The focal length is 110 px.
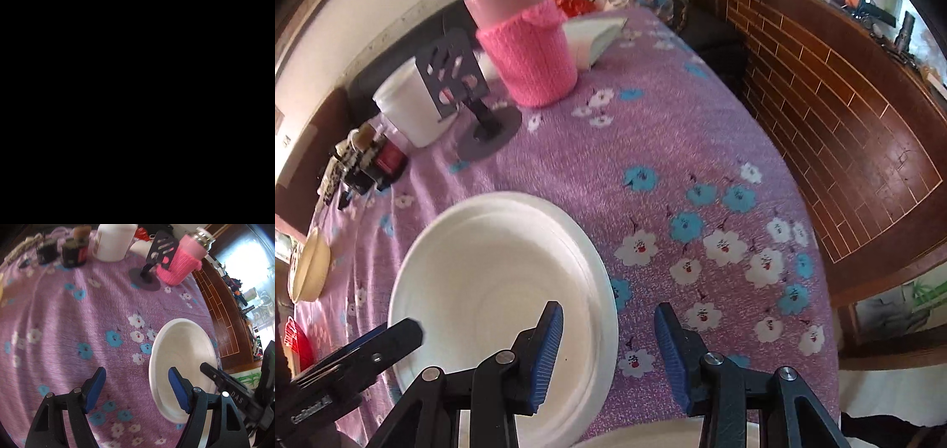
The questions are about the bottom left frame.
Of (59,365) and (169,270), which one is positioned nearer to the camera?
(59,365)

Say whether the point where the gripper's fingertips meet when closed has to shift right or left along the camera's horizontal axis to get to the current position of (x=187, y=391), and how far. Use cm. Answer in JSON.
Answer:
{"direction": "right", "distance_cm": 4.0}

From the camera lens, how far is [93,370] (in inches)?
4.89

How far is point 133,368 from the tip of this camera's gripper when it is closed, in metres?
0.018

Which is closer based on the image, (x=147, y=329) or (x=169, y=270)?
(x=147, y=329)

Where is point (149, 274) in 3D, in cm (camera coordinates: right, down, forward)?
(3.1, -16.5, 23.1)

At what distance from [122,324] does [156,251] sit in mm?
160

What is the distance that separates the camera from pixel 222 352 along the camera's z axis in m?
0.639

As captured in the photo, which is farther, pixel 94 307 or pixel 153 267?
pixel 153 267

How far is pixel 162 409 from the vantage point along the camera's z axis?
0.302 ft

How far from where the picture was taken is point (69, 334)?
121 mm

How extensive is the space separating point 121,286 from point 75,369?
0.160 m

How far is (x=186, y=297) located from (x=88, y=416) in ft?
1.113

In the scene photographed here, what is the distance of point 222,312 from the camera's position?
2.008 ft

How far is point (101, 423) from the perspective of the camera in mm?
105

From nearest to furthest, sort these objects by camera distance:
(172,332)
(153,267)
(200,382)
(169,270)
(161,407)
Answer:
(161,407) < (172,332) < (200,382) < (169,270) < (153,267)

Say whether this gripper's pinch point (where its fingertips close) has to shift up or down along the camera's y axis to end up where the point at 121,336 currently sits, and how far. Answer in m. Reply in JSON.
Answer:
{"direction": "up", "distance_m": 0.040}

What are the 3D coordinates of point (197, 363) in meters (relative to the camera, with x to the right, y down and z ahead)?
(0.115, 0.044, 0.177)

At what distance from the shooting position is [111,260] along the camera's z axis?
19.2cm

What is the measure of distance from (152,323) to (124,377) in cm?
10.1

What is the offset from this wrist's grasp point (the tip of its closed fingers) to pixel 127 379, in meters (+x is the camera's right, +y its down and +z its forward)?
(-0.014, 0.019, 0.009)

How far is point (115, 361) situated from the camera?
140 mm

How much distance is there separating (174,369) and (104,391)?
0.092m

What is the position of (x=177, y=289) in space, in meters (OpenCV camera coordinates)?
(0.113, -0.142, 0.256)

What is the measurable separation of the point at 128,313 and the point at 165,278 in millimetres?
158

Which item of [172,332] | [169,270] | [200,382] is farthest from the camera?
[169,270]

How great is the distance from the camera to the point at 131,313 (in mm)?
172
